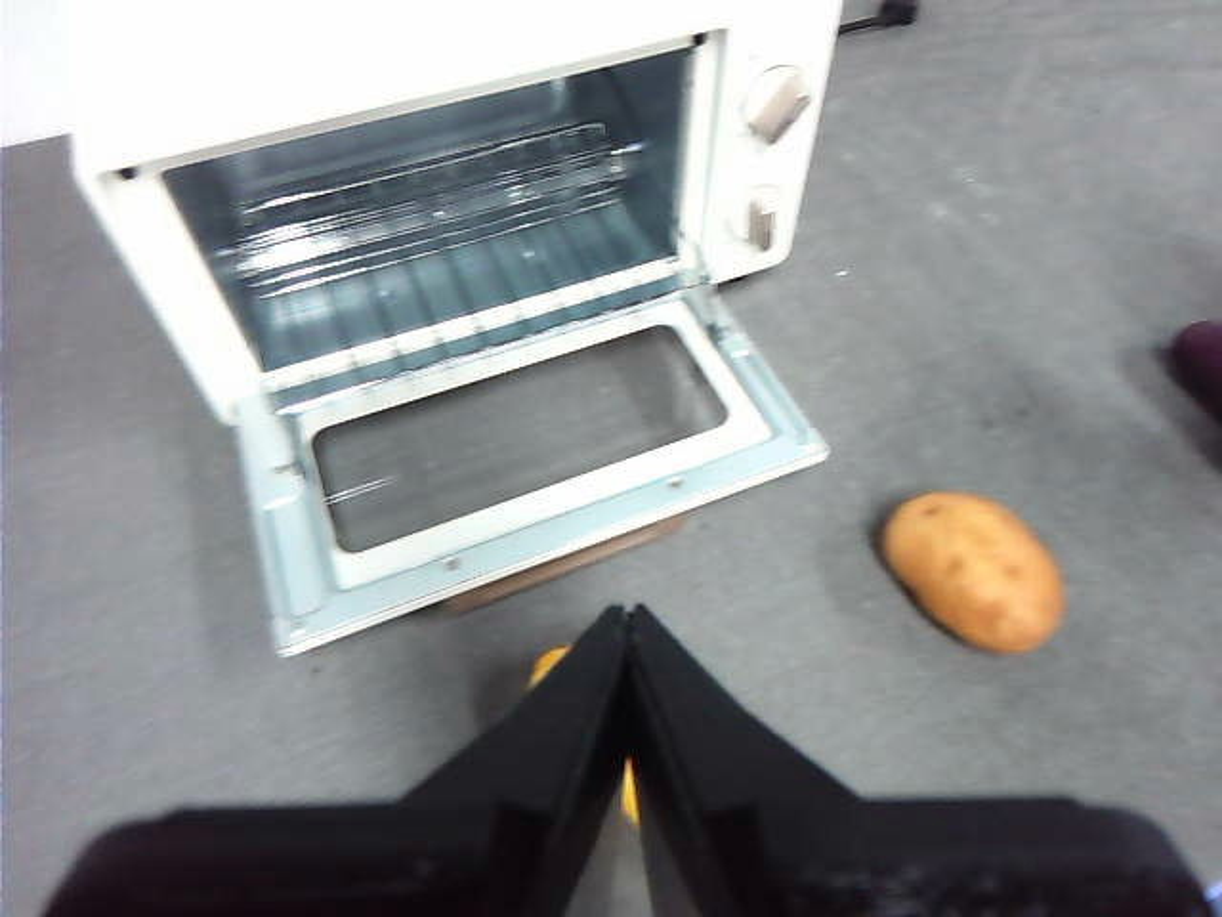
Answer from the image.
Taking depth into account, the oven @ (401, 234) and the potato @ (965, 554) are 0.402 meters apart.
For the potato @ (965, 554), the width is 0.064 meters.
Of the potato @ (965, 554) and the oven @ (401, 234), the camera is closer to the potato.
